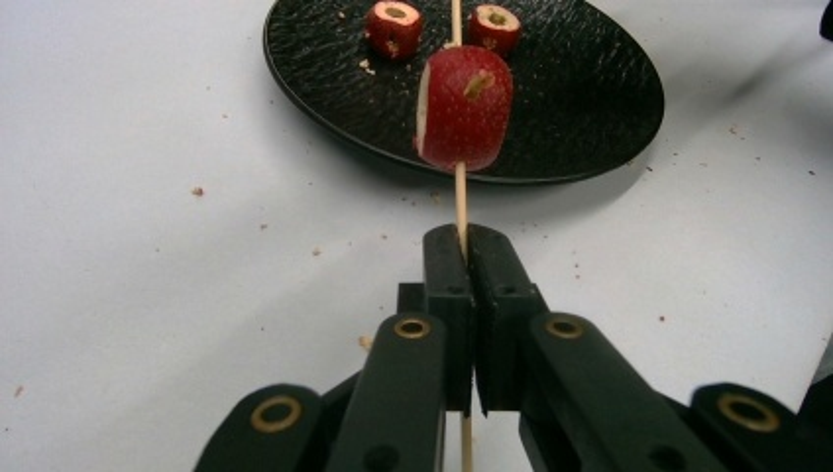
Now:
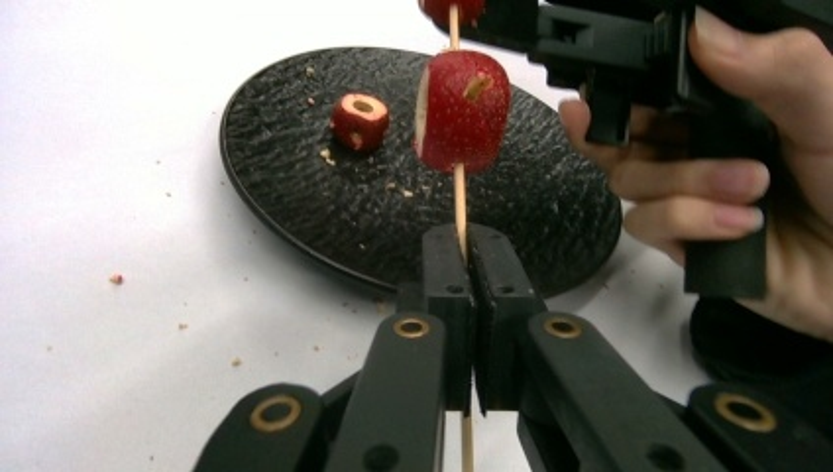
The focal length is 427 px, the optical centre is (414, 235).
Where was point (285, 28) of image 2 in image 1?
out of view
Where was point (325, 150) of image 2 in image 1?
[363, 61]
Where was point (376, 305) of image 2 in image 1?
[433, 198]
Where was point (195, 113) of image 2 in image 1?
[231, 39]
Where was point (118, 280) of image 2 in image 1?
[199, 192]
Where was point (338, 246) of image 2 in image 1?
[394, 143]
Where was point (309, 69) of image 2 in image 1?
out of view
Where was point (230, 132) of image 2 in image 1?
[273, 49]
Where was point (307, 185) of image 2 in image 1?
[353, 94]
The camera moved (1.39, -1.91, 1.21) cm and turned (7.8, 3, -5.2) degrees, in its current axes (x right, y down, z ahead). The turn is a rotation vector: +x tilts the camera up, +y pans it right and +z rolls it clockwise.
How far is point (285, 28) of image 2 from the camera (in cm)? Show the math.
Same point in image 1: out of view, so can't triangulate
Estimated depth ≈ 32.9 cm
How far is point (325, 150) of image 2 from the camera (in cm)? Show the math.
Same point in image 1: (363, 61)
Lens distortion: small
With the camera's turn undone = (363, 61) rotated by (-7.8, -3, 5.2) degrees = (356, 120)
Disparity in x = 356 − 325 = 31 px
Pixels from centre = 356 − 414 = -58 px
Depth = (focal length × move right − pixels from centre × move ahead) ÷ disparity = (427 × 1.39 − (-58) × 1.21) ÷ 31 = (593.53 − (-70.18)) ÷ 31 = 663.71 ÷ 31 = 21.4 cm
